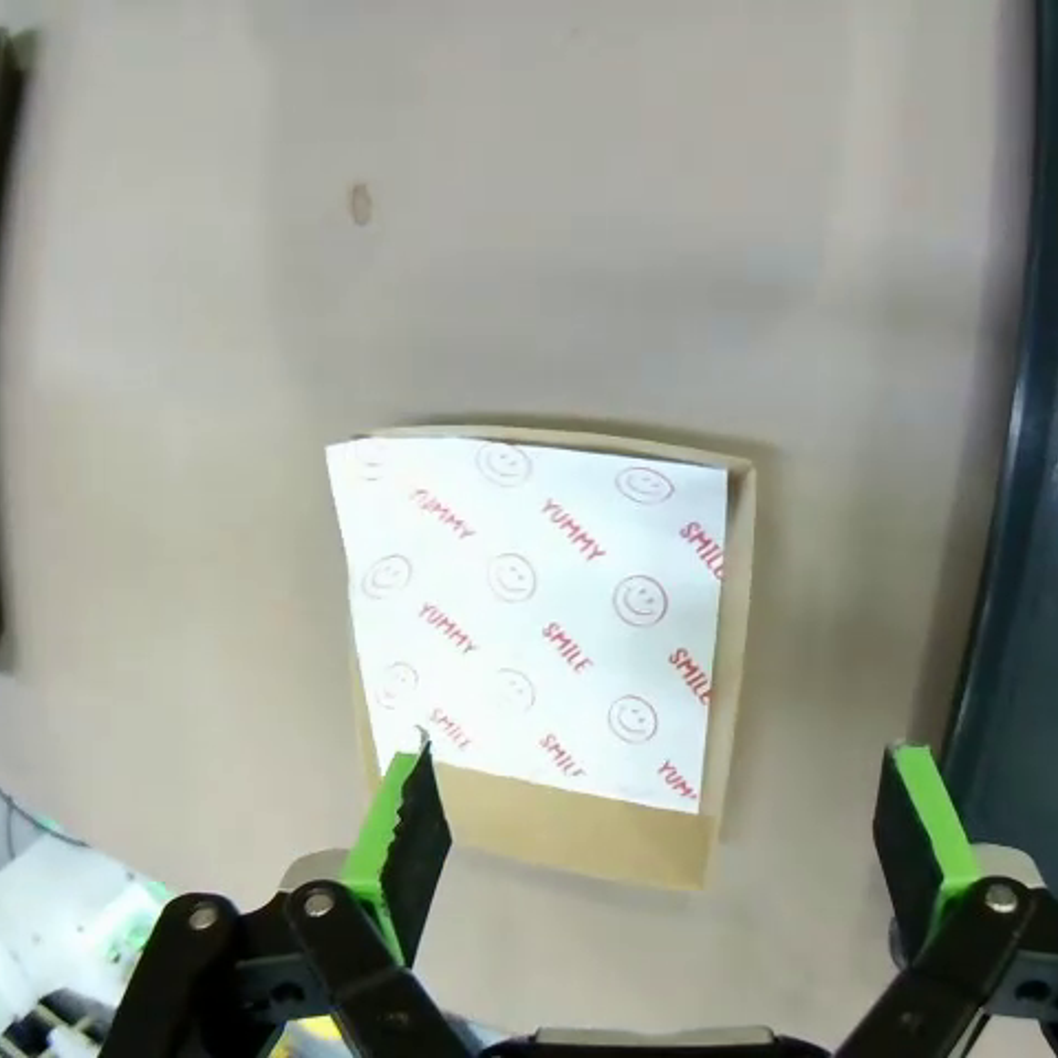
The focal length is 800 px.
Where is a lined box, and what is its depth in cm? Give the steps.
Position in the image: (735, 640)
Edges: (351, 631), (742, 670)
Span in the image = √((742 - 351)² + (670 - 631)²) = 393 px
Actual span ≈ 13.4 cm
Distance = focal length · actual span / span in the image = 800 · 13.4 / 393 = 27.3 cm
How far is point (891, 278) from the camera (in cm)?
22.5
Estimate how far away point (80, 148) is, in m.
0.289
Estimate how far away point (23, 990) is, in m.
0.439
